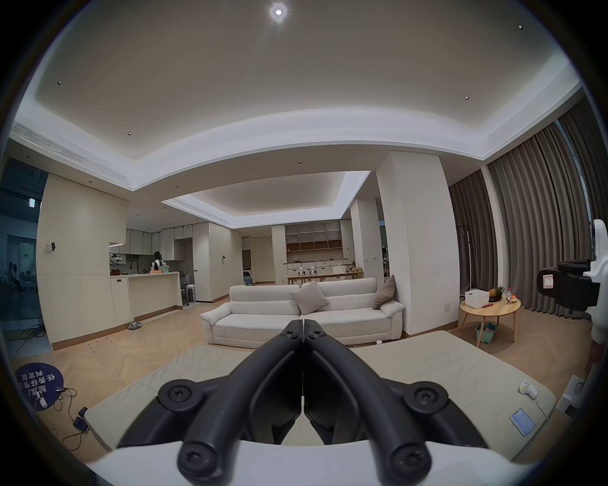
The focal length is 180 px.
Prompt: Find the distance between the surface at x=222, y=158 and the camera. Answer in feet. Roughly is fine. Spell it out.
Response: six feet

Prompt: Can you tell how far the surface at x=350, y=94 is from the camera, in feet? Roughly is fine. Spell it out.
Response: five feet

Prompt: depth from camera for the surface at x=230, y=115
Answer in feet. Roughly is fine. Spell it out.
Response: five feet

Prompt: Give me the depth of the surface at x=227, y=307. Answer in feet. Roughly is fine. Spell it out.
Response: eight feet

